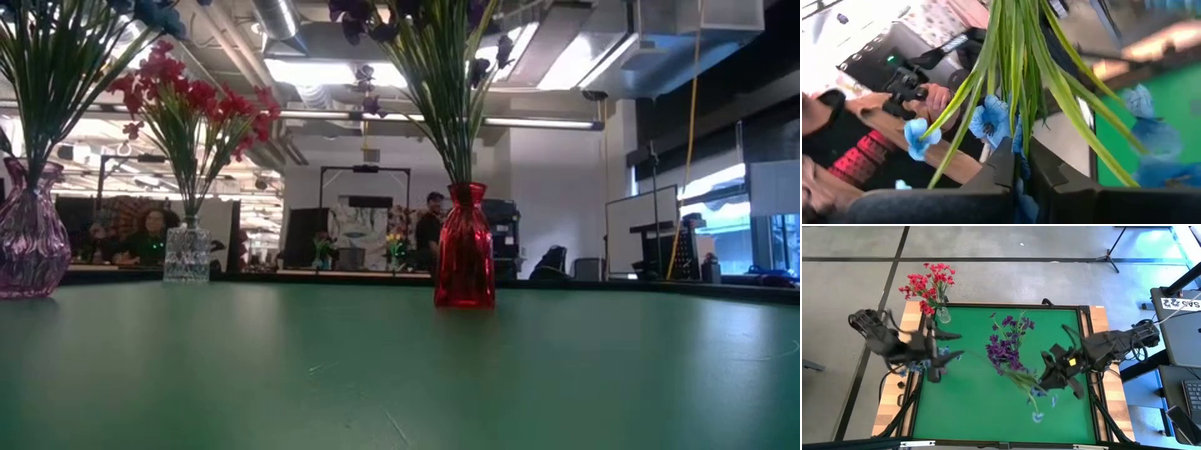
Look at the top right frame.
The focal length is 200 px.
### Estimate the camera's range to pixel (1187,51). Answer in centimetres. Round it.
Roughly 54 cm from the viewpoint.

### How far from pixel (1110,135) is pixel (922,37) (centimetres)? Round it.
It comes to 253 cm.

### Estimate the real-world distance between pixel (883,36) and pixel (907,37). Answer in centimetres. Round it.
26 cm or so.

